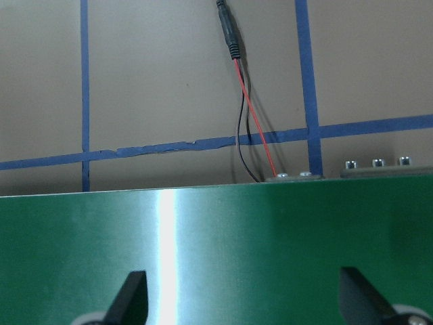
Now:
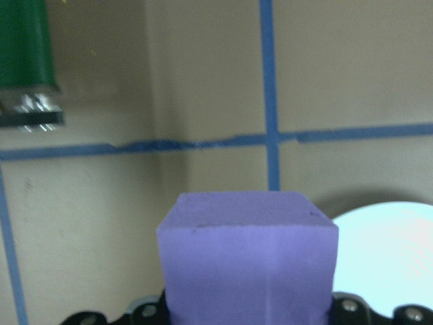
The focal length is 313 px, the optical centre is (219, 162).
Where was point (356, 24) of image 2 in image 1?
out of view
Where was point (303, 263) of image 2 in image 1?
moved
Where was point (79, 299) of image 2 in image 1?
out of view
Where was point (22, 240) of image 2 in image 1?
out of view
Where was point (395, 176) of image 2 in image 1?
out of view
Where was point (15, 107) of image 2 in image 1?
out of view
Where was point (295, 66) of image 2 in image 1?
out of view
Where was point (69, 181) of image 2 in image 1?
out of view
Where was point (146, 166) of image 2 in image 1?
out of view
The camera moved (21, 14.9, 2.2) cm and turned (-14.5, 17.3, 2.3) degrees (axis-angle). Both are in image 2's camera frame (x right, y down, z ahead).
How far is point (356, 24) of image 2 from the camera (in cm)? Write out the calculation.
Same point in image 1: out of view, so can't triangulate
Estimated depth ≈ 24.1 cm
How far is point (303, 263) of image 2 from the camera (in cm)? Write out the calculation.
Same point in image 1: it moved, so can't triangulate
Estimated depth ≈ 10.6 cm
